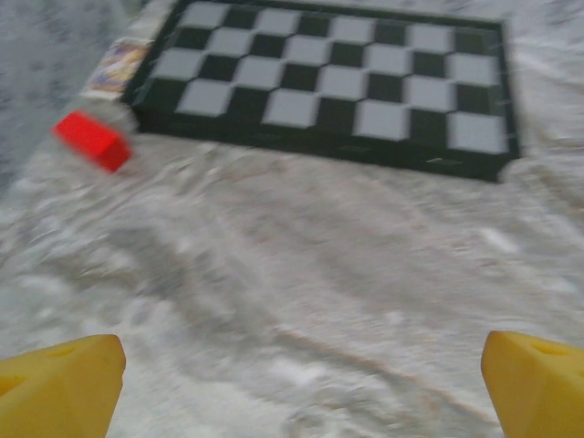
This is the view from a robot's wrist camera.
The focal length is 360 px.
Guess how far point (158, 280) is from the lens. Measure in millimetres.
285
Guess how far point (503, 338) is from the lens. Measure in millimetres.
85
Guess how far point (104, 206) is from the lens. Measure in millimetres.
319
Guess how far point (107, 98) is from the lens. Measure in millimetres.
357
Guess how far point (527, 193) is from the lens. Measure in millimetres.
319
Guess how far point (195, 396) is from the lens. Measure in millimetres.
245
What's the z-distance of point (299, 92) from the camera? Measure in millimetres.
326
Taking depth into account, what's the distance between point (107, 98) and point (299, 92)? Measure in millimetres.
196
